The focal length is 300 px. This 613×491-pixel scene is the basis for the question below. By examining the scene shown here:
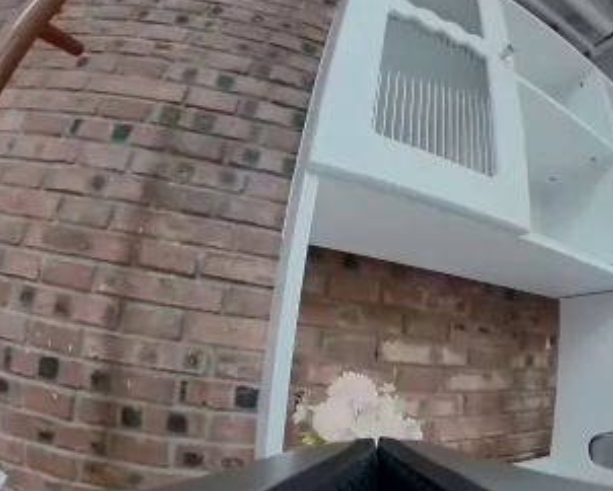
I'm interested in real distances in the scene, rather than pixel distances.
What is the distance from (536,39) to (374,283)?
769 mm

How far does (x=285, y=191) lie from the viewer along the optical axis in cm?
64.4

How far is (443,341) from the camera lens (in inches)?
24.47

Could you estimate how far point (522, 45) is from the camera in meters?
0.618

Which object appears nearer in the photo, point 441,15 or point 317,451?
point 317,451

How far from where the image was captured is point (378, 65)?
36.1cm

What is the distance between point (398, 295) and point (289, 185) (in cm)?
33.0

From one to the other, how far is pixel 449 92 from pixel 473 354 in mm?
575

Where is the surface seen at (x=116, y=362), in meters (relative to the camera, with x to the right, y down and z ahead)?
(-0.348, 0.198, 0.503)

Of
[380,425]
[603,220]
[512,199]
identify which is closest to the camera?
[380,425]

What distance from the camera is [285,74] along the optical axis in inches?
28.53

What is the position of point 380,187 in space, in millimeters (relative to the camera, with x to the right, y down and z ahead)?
(78, -63, 321)

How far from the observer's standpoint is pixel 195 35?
2.336 feet

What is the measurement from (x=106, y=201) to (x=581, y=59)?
3.939 ft

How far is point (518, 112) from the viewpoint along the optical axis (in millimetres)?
397

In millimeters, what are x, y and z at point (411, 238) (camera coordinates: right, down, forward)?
(156, -13, 443)

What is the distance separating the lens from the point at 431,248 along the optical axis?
470 millimetres

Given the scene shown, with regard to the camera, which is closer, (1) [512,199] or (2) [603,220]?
(1) [512,199]

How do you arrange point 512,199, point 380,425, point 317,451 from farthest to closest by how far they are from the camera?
point 512,199
point 380,425
point 317,451

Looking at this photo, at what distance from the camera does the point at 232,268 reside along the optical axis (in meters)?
0.585

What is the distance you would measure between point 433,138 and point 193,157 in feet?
1.561

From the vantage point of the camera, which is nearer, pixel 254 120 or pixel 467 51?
pixel 467 51

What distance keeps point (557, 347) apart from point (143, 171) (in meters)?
1.150
